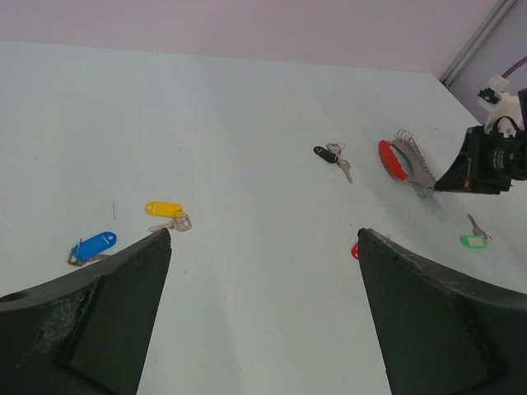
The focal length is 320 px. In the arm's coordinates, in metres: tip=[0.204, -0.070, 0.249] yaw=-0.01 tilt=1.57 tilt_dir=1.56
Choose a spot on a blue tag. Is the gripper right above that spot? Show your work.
Blue tag: pixel (94, 246)
Spot straight below the gripper: (210, 360)
Error right in the picture ≈ -0.146 m
Error up in the picture ≈ 0.112 m
Picture right, in the arm's axes = (cos(yaw), sin(yaw)) = (cos(-0.01), sin(-0.01)) = (1.000, -0.010)
Picture up, in the arm's axes = (-sin(yaw), cos(yaw)) = (0.010, 1.000)
Move = error right * picture right + error up * picture up = -0.146 * (1.000, -0.010) + 0.112 * (0.010, 1.000) = (-0.145, 0.113) m
New position = tip + move = (0.204, -0.070) + (-0.145, 0.113) = (0.059, 0.043) m
Distance to move = sqrt((-0.145)^2 + 0.113^2) = 0.184 m
Lined up (within 0.02 m)? 0.184 >= 0.02, so no
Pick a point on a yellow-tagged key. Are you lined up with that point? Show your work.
Yellow-tagged key: pixel (160, 209)
Spot straight below the gripper: (210, 360)
Error right in the picture ≈ -0.085 m
Error up in the picture ≈ 0.176 m
Picture right, in the arm's axes = (cos(yaw), sin(yaw)) = (cos(-0.01), sin(-0.01)) = (1.000, -0.010)
Picture up, in the arm's axes = (-sin(yaw), cos(yaw)) = (0.010, 1.000)
Move = error right * picture right + error up * picture up = -0.085 * (1.000, -0.010) + 0.176 * (0.010, 1.000) = (-0.083, 0.177) m
New position = tip + move = (0.204, -0.070) + (-0.083, 0.177) = (0.121, 0.107) m
Distance to move = sqrt((-0.083)^2 + 0.177^2) = 0.195 m
Lined up (within 0.02 m)? 0.195 >= 0.02, so no
